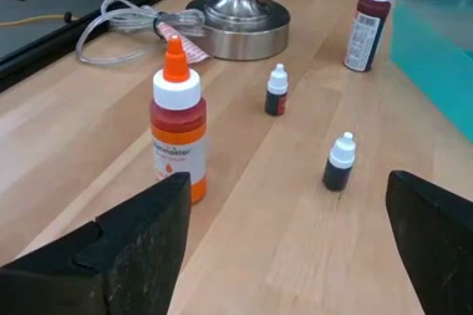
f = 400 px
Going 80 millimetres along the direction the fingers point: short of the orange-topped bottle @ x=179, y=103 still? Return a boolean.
true
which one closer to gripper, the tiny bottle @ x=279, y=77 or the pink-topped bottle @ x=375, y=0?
the tiny bottle
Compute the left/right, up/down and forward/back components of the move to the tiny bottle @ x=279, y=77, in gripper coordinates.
9 millimetres right, 30 millimetres down, 253 millimetres forward
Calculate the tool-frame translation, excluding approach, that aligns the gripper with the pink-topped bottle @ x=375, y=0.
109 millimetres right, 32 millimetres up
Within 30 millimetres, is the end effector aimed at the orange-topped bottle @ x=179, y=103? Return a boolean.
false
